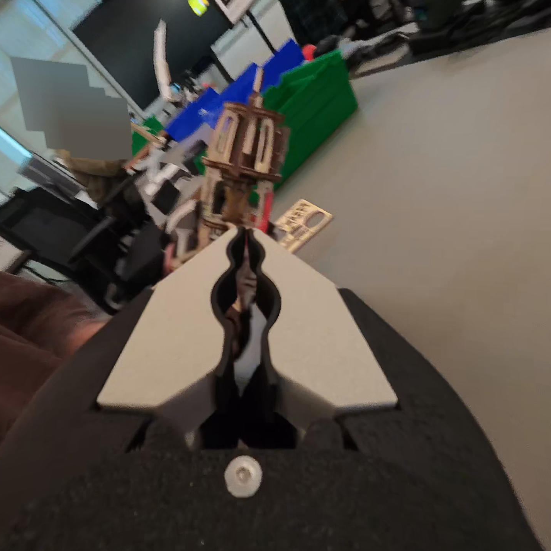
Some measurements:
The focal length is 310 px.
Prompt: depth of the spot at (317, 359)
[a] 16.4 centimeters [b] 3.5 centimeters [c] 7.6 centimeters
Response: c

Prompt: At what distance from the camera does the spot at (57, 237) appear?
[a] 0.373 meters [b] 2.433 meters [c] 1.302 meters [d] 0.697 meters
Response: c

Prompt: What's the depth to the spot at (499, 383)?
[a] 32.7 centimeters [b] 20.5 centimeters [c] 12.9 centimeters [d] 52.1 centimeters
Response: b

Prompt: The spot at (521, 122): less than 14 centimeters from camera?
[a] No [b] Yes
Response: a

